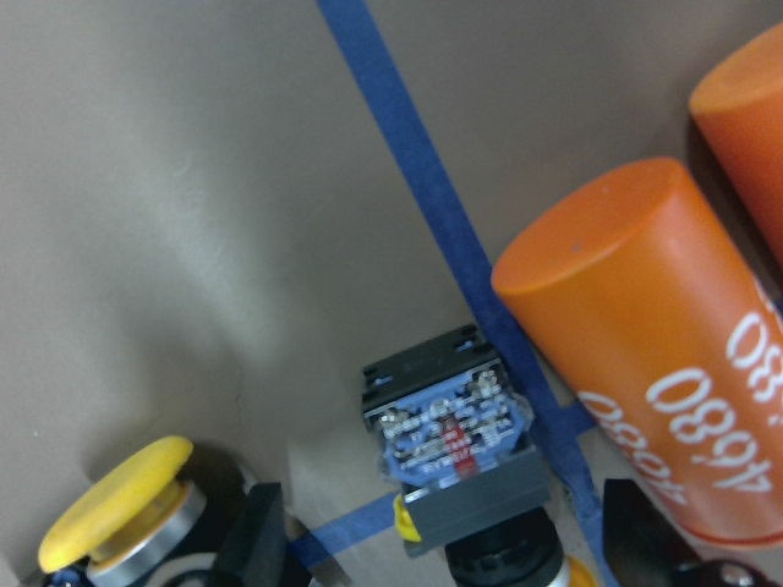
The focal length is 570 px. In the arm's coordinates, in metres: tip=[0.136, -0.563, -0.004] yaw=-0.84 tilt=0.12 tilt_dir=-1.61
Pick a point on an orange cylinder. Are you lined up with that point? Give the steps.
Orange cylinder: pixel (629, 284)
Spot straight below the gripper: (438, 499)
Offset right in the picture ~ 0.029 m
Offset up in the picture ~ 0.068 m
Picture right, in the arm's axes = (cos(yaw), sin(yaw)) = (cos(-0.84), sin(-0.84)) = (0.667, -0.745)
Picture up, in the arm's axes = (-sin(yaw), cos(yaw)) = (0.745, 0.667)
Move = offset right * picture right + offset up * picture up = 0.029 * (0.667, -0.745) + 0.068 * (0.745, 0.667) = (0.070, 0.024) m
Goal = tip + move = (0.136, -0.563) + (0.070, 0.024) = (0.206, -0.539) m
Length of the move = sqrt(0.070**2 + 0.024**2) = 0.074 m
Lined up (within 0.02 m)? 0.074 >= 0.02, so no
